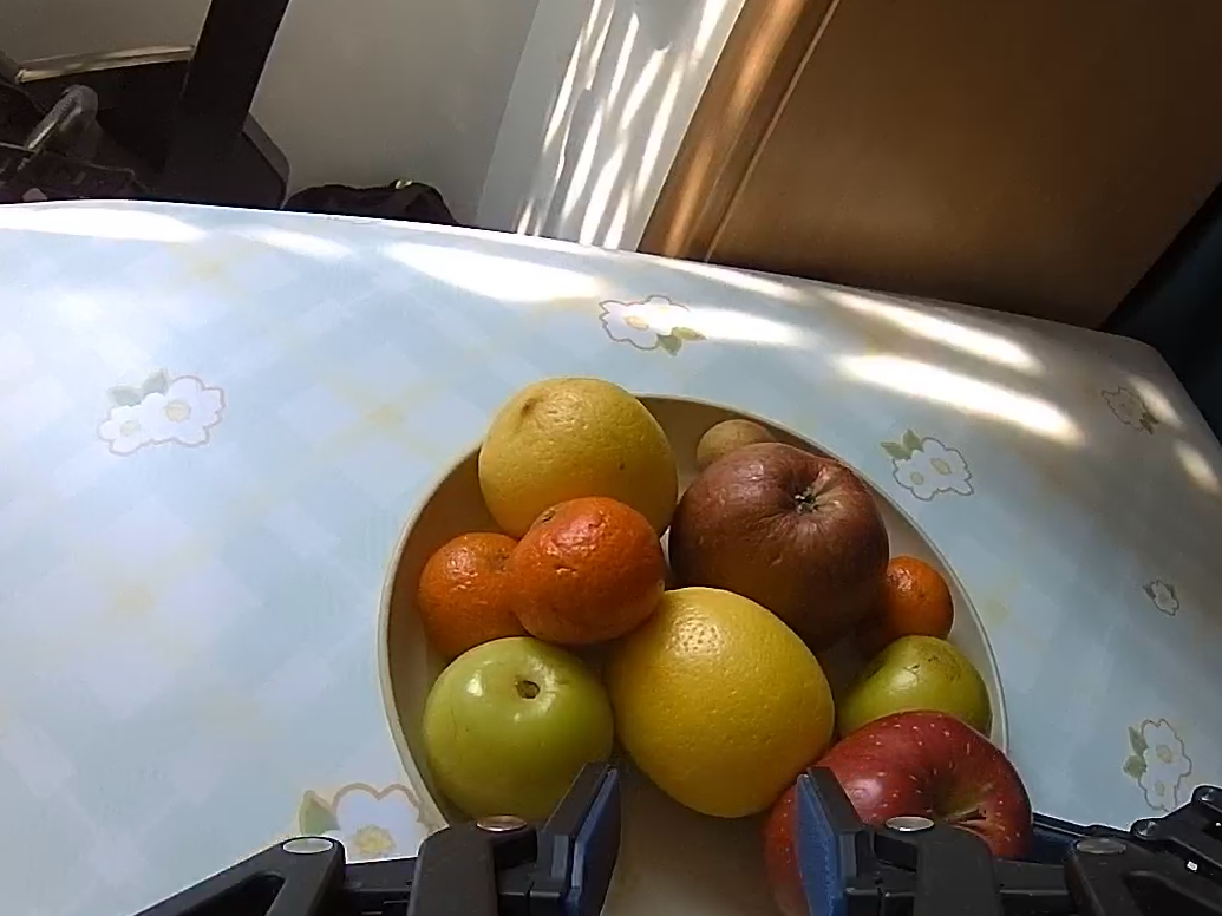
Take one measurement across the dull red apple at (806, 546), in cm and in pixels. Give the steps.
Physical span ≈ 6.5 cm
Edge pixels: (685, 488), (883, 583)
Apparent span = √((883 − 685)² + (583 − 488)²) = 220 px
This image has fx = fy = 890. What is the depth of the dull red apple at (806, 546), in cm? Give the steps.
Distance from the camera = focal length × physical span / apparent span = 890 × 6.5 / 220 = 26.3 cm
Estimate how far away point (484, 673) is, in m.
0.20
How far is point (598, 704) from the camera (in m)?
0.21
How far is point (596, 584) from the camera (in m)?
0.21
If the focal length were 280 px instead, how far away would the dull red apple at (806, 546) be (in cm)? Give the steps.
Distance from the camera = focal length × physical span / apparent span = 280 × 6.5 / 220 = 8.3 cm
